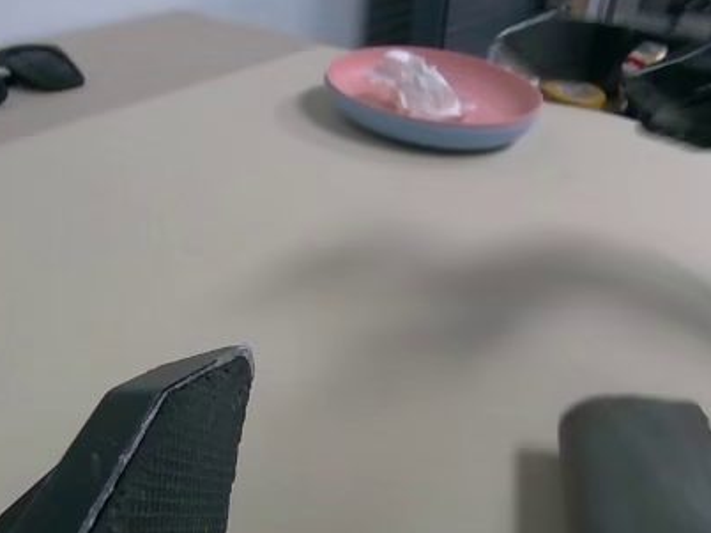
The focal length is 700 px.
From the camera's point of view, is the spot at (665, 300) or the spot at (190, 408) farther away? The spot at (665, 300).
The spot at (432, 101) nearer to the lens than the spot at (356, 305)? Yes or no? No.
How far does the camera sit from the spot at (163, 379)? 0.082 meters.
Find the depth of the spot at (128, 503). 0.066 meters.
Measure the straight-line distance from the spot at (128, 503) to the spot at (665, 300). 0.394 meters.
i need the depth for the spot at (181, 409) 0.079 meters.
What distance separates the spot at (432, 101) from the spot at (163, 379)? 0.558 meters.
